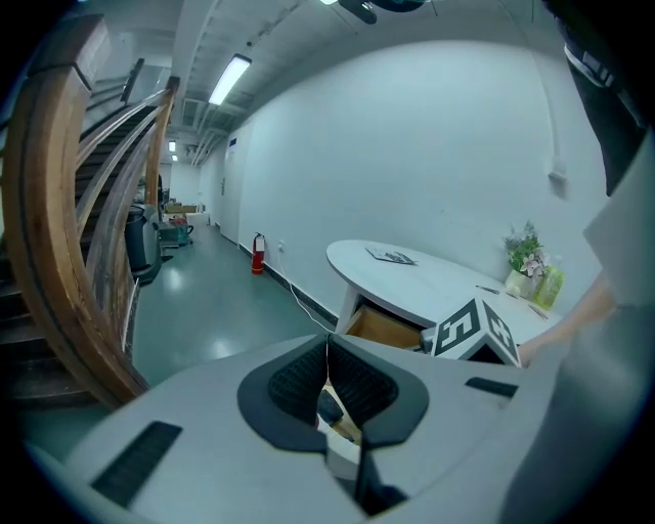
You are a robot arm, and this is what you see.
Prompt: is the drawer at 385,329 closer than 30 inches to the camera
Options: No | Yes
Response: Yes

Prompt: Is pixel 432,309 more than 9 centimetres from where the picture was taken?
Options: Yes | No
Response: Yes

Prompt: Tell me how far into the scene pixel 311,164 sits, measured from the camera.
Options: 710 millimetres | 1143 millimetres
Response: 1143 millimetres

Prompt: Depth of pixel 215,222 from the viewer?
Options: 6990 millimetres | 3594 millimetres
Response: 3594 millimetres

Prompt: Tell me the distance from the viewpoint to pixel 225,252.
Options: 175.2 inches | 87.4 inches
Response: 87.4 inches

